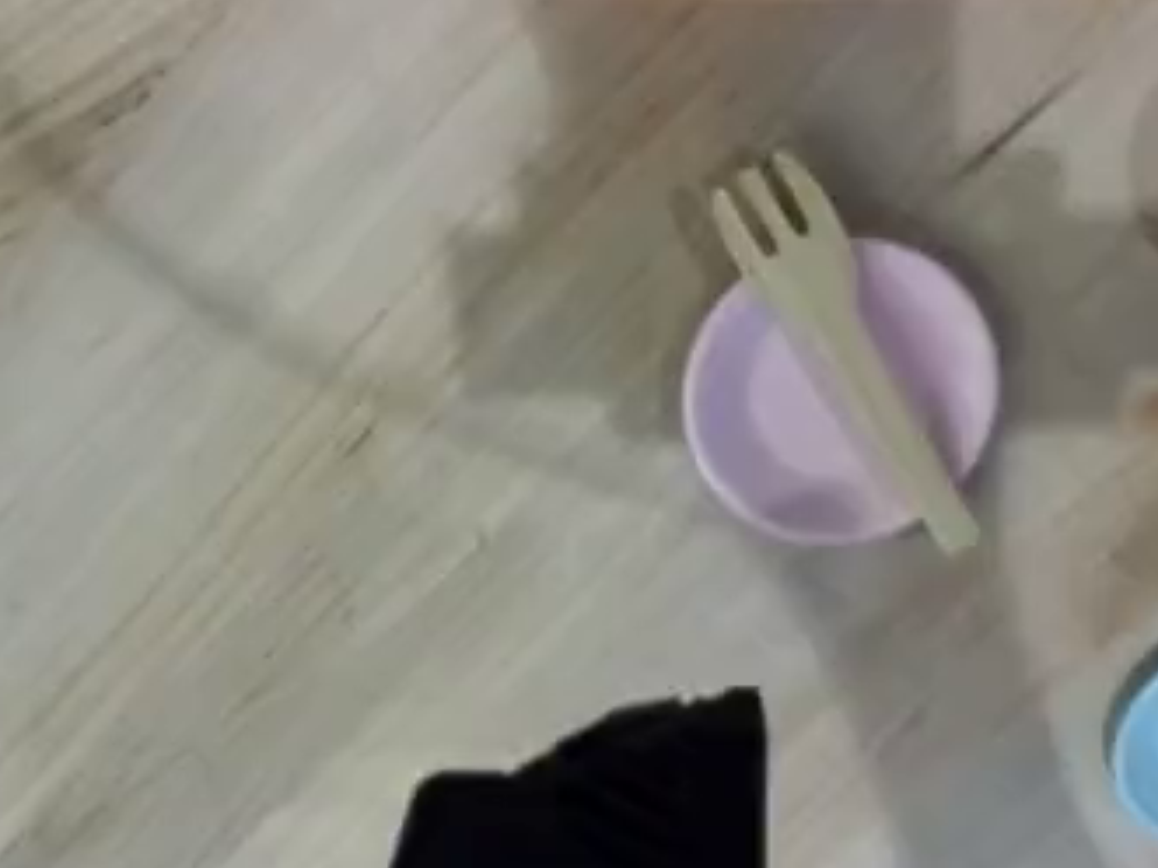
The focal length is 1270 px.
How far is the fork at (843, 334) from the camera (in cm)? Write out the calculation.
Physical size ≈ 11.2 cm
Opposite edges: (743, 167), (970, 545)
Apparent size = sqrt((970 - 743)^2 + (545 - 167)^2) = 441 px
Distance from the camera = focal length * physical size / apparent size = 1270 * 11.2 / 441 = 32.3 cm
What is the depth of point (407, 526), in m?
0.33
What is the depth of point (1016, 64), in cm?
29.3
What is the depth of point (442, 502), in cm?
32.9
